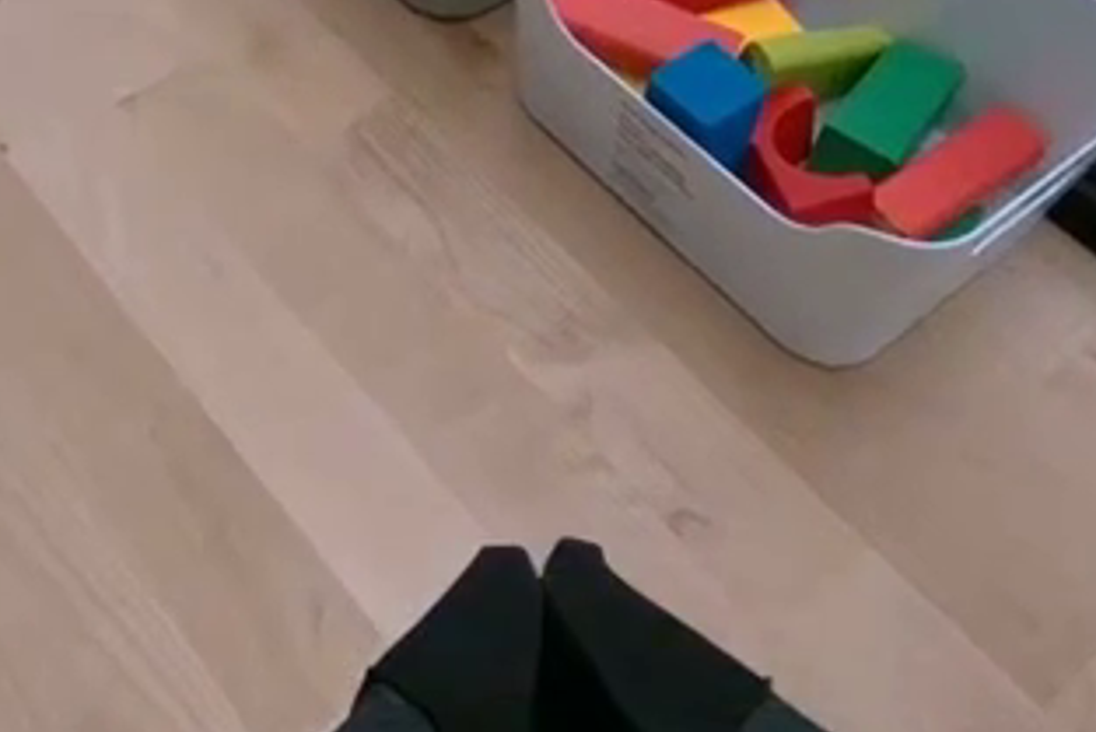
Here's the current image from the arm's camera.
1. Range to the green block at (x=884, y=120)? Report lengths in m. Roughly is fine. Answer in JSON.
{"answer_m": 0.41}
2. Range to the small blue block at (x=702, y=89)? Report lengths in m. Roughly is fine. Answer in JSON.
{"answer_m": 0.37}
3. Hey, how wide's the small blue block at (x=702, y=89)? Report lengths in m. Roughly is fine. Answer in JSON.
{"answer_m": 0.04}
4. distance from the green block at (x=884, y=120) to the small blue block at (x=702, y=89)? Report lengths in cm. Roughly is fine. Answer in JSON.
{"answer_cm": 8}
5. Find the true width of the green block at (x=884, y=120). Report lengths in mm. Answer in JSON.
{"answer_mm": 31}
